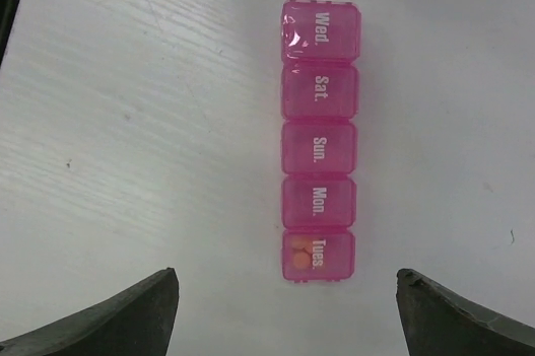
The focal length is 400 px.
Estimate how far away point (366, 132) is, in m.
0.228
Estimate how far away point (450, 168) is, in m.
0.239
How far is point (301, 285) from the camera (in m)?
0.239
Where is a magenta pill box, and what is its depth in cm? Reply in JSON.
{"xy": [315, 147], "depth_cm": 20.3}
